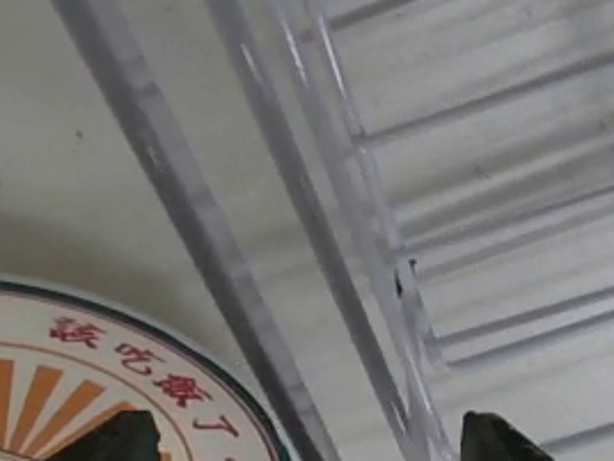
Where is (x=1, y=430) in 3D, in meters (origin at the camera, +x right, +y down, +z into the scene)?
(-0.080, 0.053, 0.234)

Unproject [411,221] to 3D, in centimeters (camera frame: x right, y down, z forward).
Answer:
(2.6, -0.2, 22.0)

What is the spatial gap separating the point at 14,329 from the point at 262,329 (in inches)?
2.34

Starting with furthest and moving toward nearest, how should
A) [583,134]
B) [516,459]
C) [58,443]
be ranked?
[58,443]
[583,134]
[516,459]

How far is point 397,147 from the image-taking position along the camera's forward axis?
20.8cm

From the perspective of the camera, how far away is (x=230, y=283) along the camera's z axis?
8.52 inches

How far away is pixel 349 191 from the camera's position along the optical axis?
0.695 feet

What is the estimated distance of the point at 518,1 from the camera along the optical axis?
0.19 metres

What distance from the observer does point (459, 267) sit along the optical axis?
23.1 centimetres

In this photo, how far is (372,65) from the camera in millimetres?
195

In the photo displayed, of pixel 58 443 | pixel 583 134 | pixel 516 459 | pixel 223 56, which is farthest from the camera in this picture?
pixel 58 443

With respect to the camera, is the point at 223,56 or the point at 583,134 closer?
the point at 223,56

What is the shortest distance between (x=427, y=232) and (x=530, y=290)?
0.123 feet

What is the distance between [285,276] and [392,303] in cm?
3.0

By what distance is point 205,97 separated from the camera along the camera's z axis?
0.19m

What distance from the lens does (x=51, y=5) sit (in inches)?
7.04

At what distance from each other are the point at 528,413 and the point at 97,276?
0.14 meters

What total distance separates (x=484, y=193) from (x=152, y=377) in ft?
0.31

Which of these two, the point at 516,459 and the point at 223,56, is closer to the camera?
the point at 516,459

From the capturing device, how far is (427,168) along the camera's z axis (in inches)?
8.33

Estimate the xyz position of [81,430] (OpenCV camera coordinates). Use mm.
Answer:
(-60, 54, 238)

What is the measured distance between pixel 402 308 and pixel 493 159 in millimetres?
48

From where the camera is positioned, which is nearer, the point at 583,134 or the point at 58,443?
the point at 583,134
